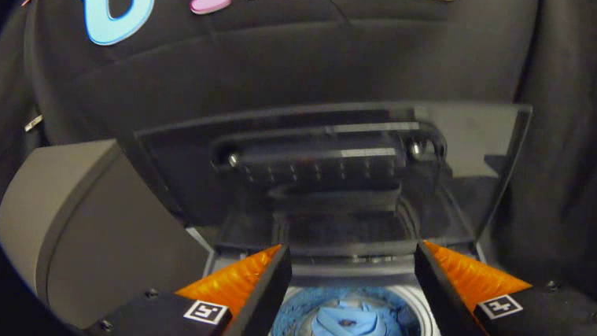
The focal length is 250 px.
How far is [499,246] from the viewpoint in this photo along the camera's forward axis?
2.224 ft

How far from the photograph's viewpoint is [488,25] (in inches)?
16.99

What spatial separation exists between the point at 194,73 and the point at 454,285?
740mm

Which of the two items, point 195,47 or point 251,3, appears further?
point 195,47

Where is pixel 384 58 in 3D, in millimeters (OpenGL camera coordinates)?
(207, 316, -557)

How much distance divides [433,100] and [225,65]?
59.3 cm

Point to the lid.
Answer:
(331,166)

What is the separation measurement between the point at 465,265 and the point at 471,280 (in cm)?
1.6

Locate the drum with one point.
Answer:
(430, 328)

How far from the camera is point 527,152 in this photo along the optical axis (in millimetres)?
544

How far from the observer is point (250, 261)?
138 mm

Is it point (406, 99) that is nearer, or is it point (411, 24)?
point (411, 24)

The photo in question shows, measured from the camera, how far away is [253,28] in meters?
0.53

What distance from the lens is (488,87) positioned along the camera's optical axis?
56.8 cm

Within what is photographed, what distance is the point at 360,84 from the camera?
2.019 feet

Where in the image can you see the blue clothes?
(347, 331)

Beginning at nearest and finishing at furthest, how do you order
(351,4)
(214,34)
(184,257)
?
1. (184,257)
2. (351,4)
3. (214,34)

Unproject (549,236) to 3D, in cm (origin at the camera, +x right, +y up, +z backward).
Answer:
(72.2, -28.3, -44.4)

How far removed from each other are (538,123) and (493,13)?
0.40 m

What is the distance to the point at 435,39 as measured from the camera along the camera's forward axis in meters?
0.50
